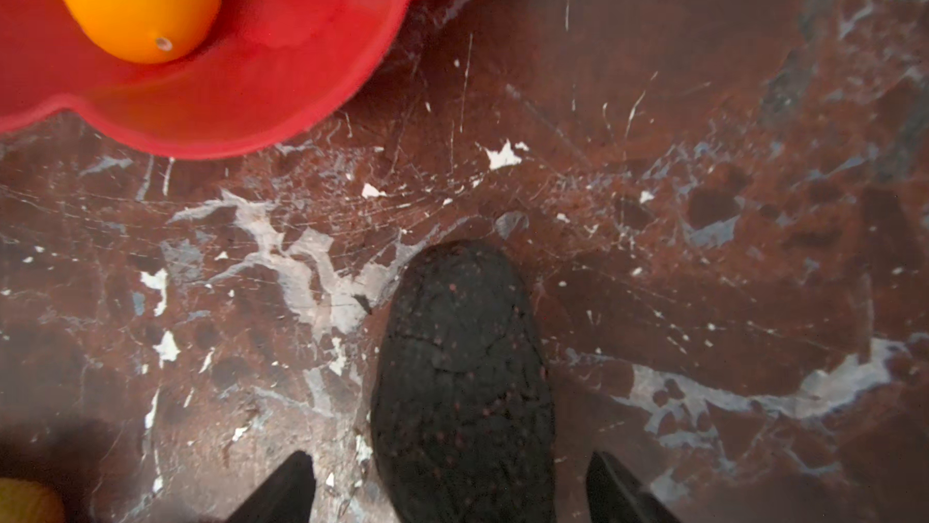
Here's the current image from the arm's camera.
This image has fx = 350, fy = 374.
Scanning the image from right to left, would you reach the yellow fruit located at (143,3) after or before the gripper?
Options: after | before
after
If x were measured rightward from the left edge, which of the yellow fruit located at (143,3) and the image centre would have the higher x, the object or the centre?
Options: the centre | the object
the centre
